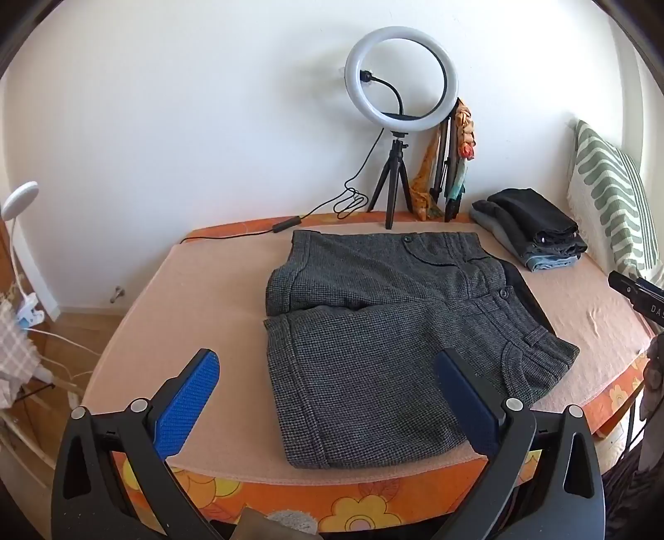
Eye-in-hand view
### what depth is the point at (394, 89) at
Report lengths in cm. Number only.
42.1

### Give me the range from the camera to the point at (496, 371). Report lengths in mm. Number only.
230

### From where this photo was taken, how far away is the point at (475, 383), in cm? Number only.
7.1

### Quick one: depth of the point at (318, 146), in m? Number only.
0.559

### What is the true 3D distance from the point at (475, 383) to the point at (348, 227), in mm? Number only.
526

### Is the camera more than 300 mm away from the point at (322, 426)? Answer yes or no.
No.

